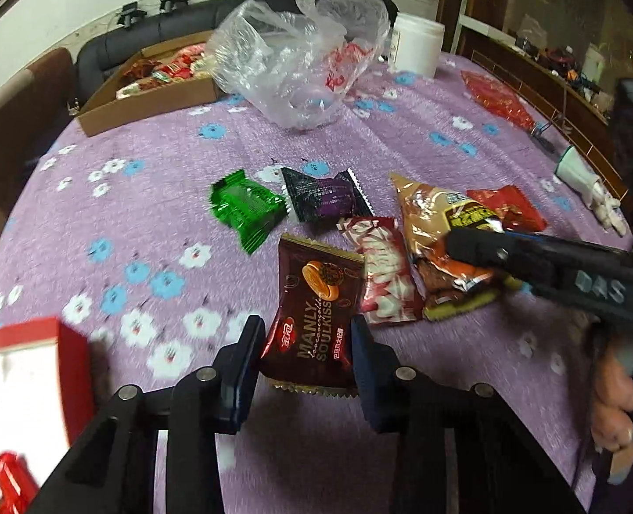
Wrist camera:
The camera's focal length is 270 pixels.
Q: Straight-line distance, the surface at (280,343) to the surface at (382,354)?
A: 40 mm
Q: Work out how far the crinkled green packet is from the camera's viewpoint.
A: 157 mm
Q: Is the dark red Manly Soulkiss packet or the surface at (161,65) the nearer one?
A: the dark red Manly Soulkiss packet
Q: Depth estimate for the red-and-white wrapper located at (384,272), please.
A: 142 mm
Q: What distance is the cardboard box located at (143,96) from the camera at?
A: 228 mm
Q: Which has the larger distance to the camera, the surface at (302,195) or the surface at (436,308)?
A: the surface at (302,195)
